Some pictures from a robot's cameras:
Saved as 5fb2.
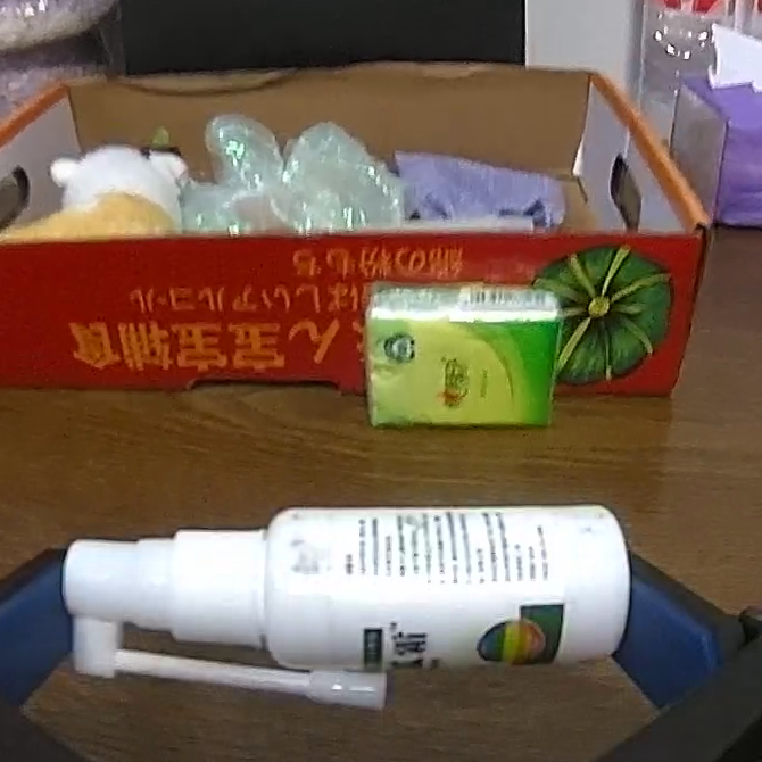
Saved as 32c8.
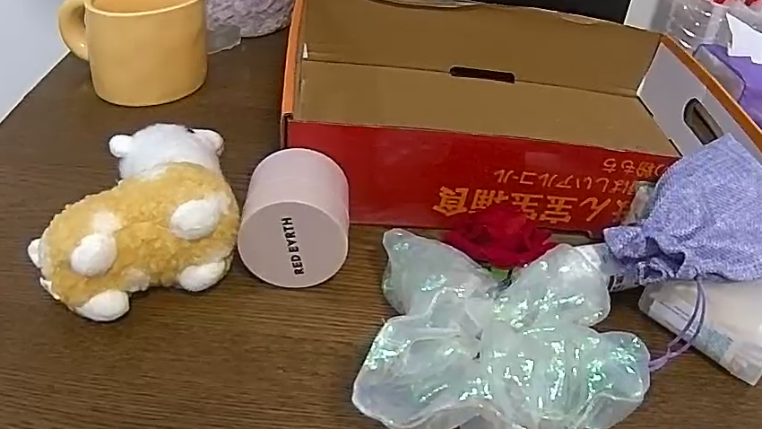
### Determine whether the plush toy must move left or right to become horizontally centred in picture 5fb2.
right

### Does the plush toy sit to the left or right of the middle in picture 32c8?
left

